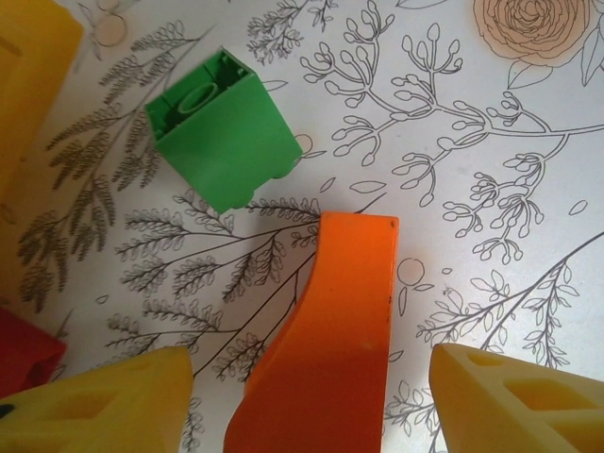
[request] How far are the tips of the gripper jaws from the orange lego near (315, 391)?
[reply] 8 mm
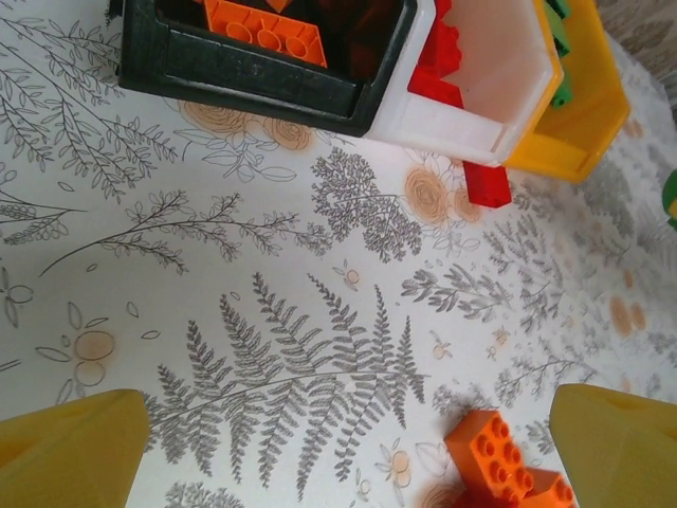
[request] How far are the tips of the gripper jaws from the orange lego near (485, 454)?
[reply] 162 mm
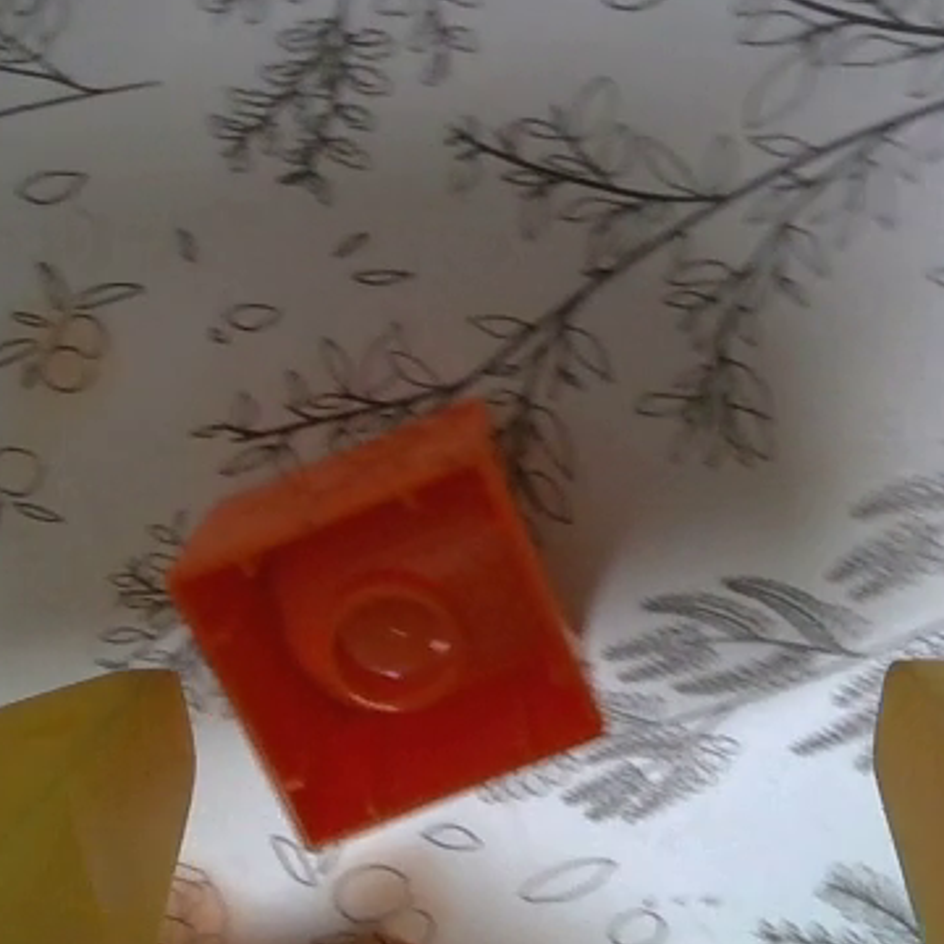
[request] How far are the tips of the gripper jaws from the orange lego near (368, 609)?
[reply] 18 mm
